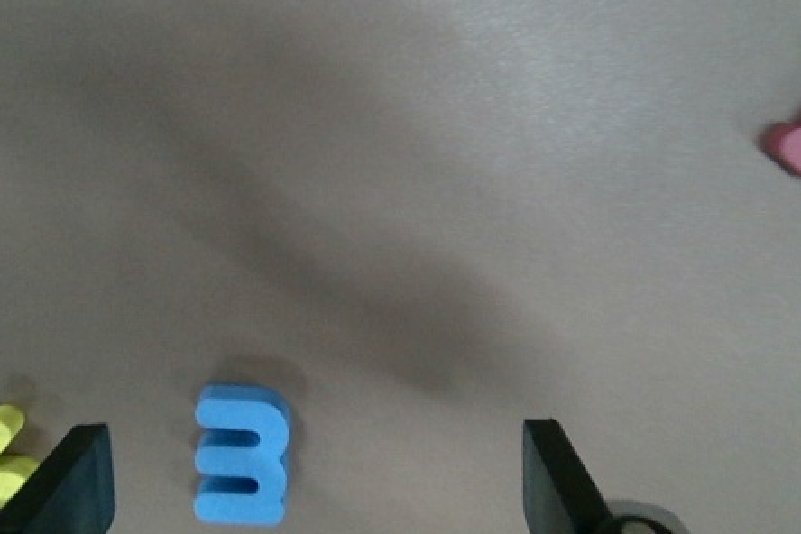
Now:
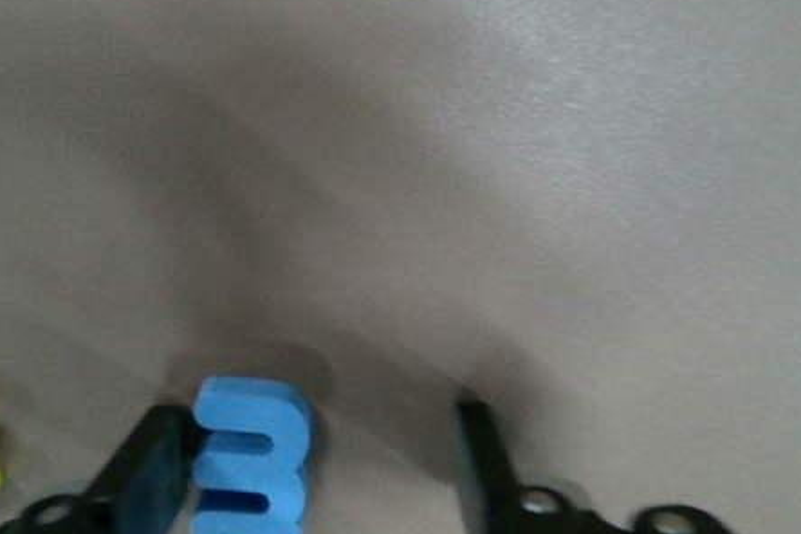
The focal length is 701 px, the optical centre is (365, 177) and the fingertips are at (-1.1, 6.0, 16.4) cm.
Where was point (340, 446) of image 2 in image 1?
[318, 437]
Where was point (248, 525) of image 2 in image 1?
[242, 503]
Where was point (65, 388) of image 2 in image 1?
[91, 395]
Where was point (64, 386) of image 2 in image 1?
[89, 394]
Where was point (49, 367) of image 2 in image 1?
[77, 379]
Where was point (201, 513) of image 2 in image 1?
[202, 494]
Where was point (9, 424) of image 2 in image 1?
[46, 425]
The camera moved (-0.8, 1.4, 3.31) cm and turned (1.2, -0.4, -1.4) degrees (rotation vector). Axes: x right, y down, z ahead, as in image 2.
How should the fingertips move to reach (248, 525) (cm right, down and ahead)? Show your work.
Match in image 1: (242, 503)
Lens distortion: small
Corrected for the turn = (242, 503) rotated by (-1.2, 0.4, 1.4) degrees = (238, 518)
Disparity in x = 238 − 248 = -10 px
Pixels from centre = 238 − 365 = -127 px
Depth = (focal length × move right − pixels from centre × move ahead) / disparity = (701 × (-0.8) − (-127) × 3.31) / (-10) = (-560.8 − (-420.37)) / (-10) = -140.43 / (-10) = 14.0 cm
Right of the camera = (x − centre x) × depth / focal length = (248 − 365) × 14.0 / 701 = -2.3 cm
Down from the camera = (y − centre y) × depth / focal length = (525 − 177) × 14.0 / 701 = 7.0 cm
From the fingertips = (right, down, depth) − fingertips = (-2.3, 7.0, 14.0) − (-1.1, 6.0, 16.4) = (-1.2, 1.0, -2.4) cm
Between the fingers? yes
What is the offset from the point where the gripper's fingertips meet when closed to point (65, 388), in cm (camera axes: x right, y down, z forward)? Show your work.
Match in image 1: (91, 395)
Lens distortion: small
Corrected for the turn = (91, 395) rotated by (-1.2, 0.4, 1.4) degrees = (89, 404)
Disparity in x = 89 − 65 = 24 px
Pixels from centre = 89 − 365 = -276 px
Depth = (focal length × move right − pixels from centre × move ahead) / disparity = (701 × (-0.8) − (-276) × 3.31) / 24 = (-560.8 − (-913.56)) / 24 = 352.76 / 24 = 14.7 cm
Right of the camera = (x − centre x) × depth / focal length = (65 − 365) × 14.7 / 701 = -6.3 cm
Down from the camera = (y − centre y) × depth / focal length = (388 − 177) × 14.7 / 701 = 4.4 cm
From the fingertips = (right, down, depth) − fingertips = (-6.3, 4.4, 14.7) − (-1.1, 6.0, 16.4) = (-5.2, -1.6, -1.7) cm
Between the fingers? no
